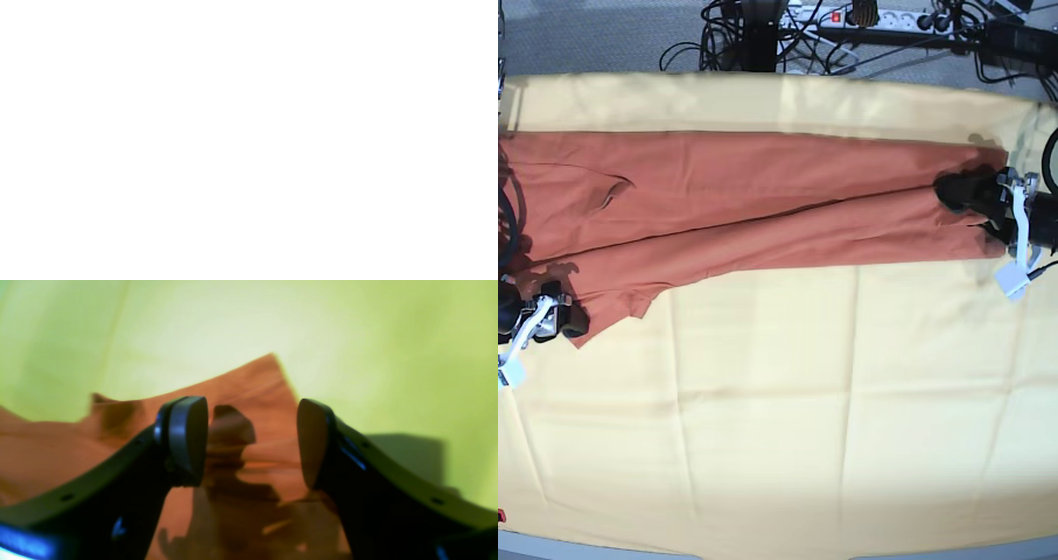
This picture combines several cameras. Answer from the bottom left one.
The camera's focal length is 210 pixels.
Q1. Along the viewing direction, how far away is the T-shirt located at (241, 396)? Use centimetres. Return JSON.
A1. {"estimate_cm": 13.6}

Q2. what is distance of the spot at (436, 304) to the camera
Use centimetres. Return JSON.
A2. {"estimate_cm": 11.3}

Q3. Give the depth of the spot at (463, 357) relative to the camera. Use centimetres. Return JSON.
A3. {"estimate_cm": 10.9}

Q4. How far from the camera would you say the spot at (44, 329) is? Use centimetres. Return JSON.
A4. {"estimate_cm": 19.2}

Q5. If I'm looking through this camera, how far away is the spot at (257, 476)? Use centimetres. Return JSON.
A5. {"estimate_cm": 11.9}

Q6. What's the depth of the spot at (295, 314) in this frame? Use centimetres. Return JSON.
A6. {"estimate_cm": 13.4}

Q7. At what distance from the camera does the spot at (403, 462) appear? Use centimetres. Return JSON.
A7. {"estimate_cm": 11.4}

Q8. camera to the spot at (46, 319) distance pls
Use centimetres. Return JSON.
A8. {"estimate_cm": 19.2}

